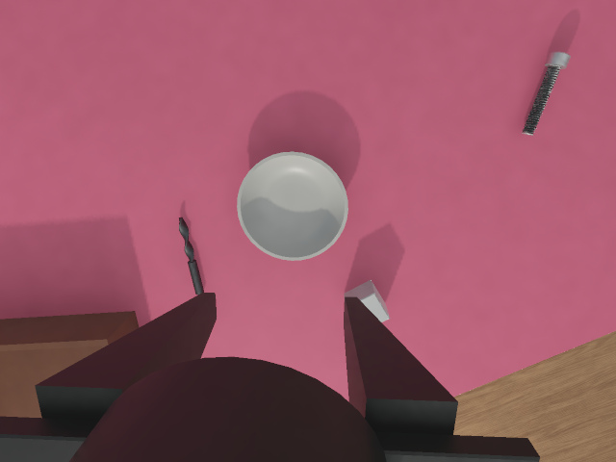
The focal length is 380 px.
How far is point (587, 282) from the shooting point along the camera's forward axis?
0.358 m

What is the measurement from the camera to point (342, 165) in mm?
338

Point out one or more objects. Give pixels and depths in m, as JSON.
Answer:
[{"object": "bowl", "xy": [293, 206], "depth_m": 0.346}, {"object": "bolt", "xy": [546, 89], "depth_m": 0.301}, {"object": "block", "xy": [371, 299], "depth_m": 0.341}]

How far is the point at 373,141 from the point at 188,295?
23.7cm

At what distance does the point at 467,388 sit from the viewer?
1.307 ft

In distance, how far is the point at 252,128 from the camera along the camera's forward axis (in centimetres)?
33.2

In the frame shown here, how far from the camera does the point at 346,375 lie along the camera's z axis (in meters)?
0.401

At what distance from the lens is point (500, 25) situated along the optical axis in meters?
0.300

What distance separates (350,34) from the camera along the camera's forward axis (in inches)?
12.08

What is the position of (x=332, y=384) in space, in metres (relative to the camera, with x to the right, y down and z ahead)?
(0.026, 0.165, 0.405)

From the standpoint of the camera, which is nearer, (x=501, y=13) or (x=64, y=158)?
(x=501, y=13)

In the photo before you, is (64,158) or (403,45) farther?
(64,158)

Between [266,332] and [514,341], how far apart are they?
25.2 cm

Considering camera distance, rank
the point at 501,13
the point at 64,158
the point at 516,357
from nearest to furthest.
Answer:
the point at 501,13 < the point at 64,158 < the point at 516,357

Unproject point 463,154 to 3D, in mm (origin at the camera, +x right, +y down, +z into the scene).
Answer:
(136, -67, 330)

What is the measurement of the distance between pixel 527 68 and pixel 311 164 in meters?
0.193

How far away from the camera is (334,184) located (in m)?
0.327

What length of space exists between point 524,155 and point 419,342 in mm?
203
